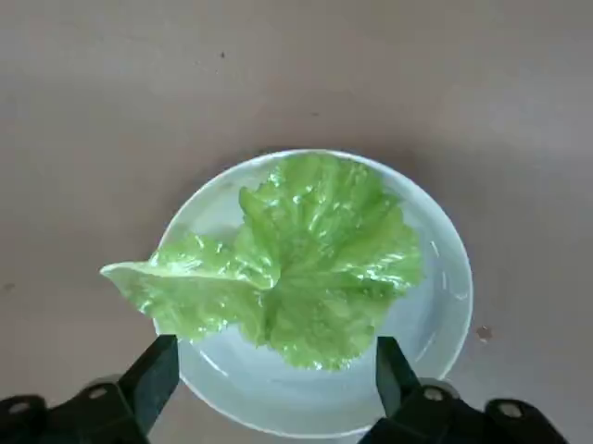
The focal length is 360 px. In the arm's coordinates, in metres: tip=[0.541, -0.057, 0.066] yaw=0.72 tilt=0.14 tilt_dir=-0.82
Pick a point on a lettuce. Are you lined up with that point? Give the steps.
Lettuce: pixel (288, 263)
Where the gripper would land: (284, 289)
Error right in the picture ≈ 0.002 m
Error up in the picture ≈ 0.016 m
Picture right, in the arm's axes = (cos(yaw), sin(yaw)) = (cos(0.72), sin(0.72)) = (0.752, 0.659)
Picture up, in the arm's axes = (-sin(yaw), cos(yaw)) = (-0.659, 0.752)
Move = error right × picture right + error up × picture up = 0.002 × (0.752, 0.659) + 0.016 × (-0.659, 0.752) = (-0.009, 0.013) m
New position = tip + move = (0.541, -0.057) + (-0.009, 0.013) = (0.532, -0.044) m
Length of the move = √((-0.009)² + 0.013²) = 0.016 m
Lined up (within 0.02 m)? 0.016 < 0.02, so yes
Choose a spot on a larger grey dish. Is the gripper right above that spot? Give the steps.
Larger grey dish: pixel (435, 297)
Where the gripper would land: (284, 289)
Error right in the picture ≈ 0.088 m
Error up in the picture ≈ -0.007 m
Picture right, in the arm's axes = (cos(yaw), sin(yaw)) = (cos(0.72), sin(0.72)) = (0.752, 0.659)
Picture up, in the arm's axes = (-sin(yaw), cos(yaw)) = (-0.659, 0.752)
Move = error right × picture right + error up × picture up = 0.088 × (0.752, 0.659) + (-0.007) × (-0.659, 0.752) = (0.071, 0.053) m
New position = tip + move = (0.541, -0.057) + (0.071, 0.053) = (0.612, -0.004) m
Length of the move = √(0.071² + 0.053²) = 0.089 m
Lined up (within 0.02 m)? 0.089 ≥ 0.02, so no
